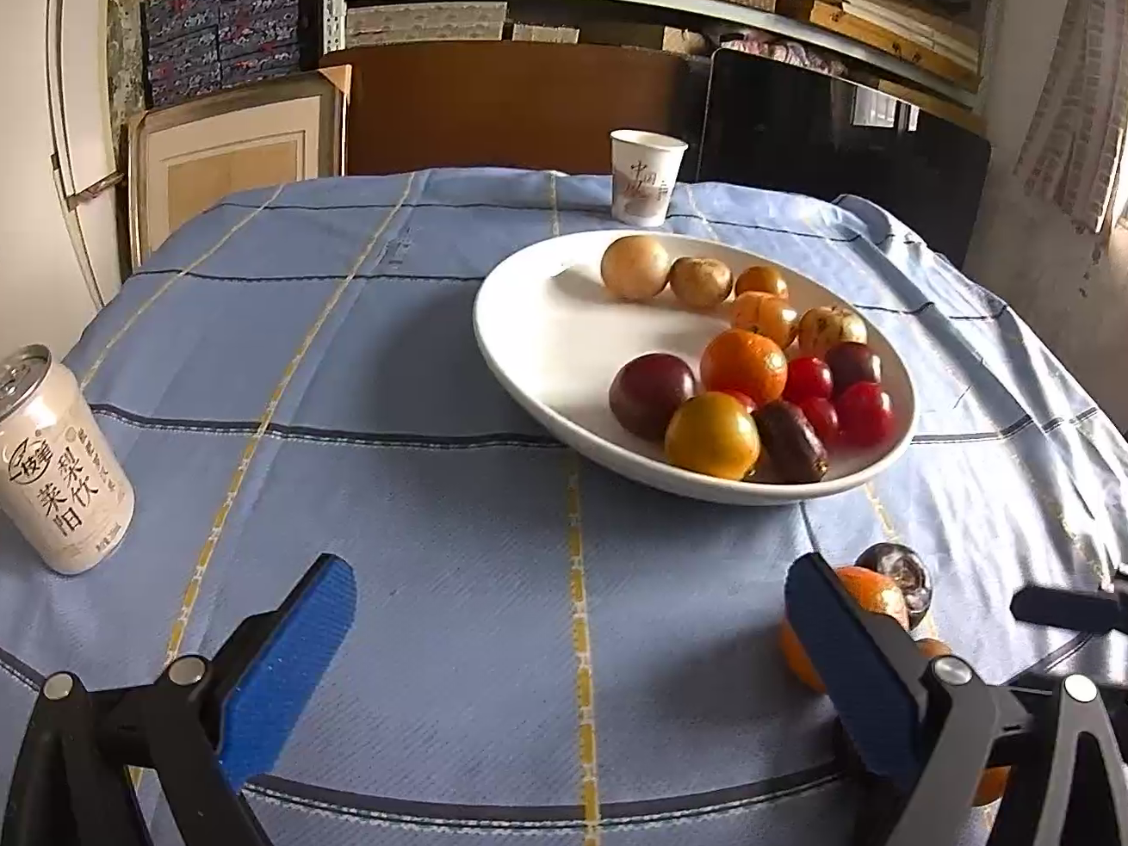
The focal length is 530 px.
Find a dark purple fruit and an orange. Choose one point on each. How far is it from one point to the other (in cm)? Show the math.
Dark purple fruit: at (655, 384), depth ≈ 22.8 cm
Orange: at (746, 364), depth ≈ 24.5 cm
Difference in the image plane ≈ 4.9 cm
Depth difference = 24.5 − 22.8 = 1.7 cm
Distance = √(difference in the image plane² + depth difference²) = √(4.9² + 1.7²) = 5.2 cm
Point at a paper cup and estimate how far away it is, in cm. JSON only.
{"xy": [646, 162], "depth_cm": 44.3}
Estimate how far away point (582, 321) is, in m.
0.329
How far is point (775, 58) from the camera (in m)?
1.074
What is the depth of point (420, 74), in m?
1.035
